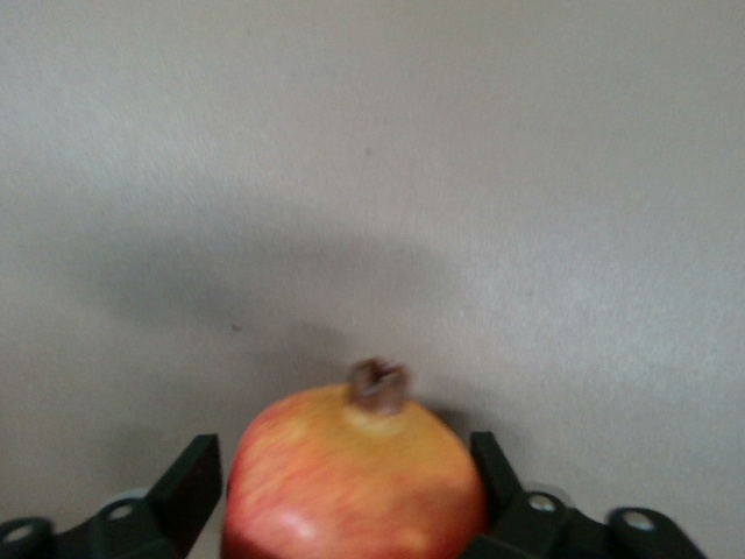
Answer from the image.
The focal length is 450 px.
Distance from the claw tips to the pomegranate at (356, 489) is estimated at 5.6 cm.
